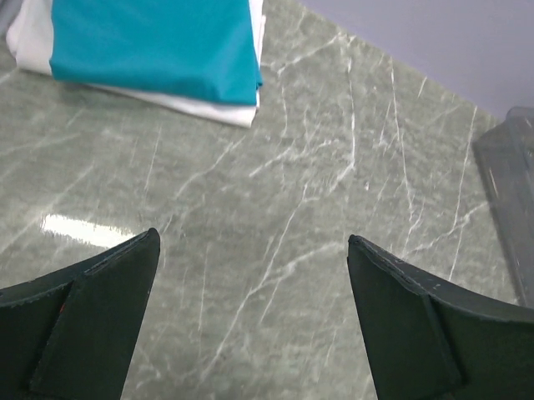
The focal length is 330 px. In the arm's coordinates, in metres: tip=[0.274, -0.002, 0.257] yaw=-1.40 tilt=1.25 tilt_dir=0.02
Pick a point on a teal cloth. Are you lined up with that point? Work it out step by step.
Teal cloth: at (182, 47)
Spot straight below the gripper: (168, 281)
Error right in the image ≈ -0.024 m, ignoring height (the point only appears right of the landing spot because of the viewpoint)
Error up in the image ≈ 0.260 m
Image right, in the arm's axes = (cos(yaw), sin(yaw)) = (cos(-1.40), sin(-1.40)) = (0.170, -0.985)
Image up, in the arm's axes = (-sin(yaw), cos(yaw)) = (0.985, 0.170)
Move = error right × image right + error up × image up = -0.024 × (0.170, -0.985) + 0.260 × (0.985, 0.170) = (0.252, 0.068) m
Target = tip + move = (0.274, -0.002) + (0.252, 0.068) = (0.526, 0.066) m
Distance to move = √(0.252² + 0.068²) = 0.261 m
Lined up (within 0.02 m)? 0.261 ≥ 0.02, so no
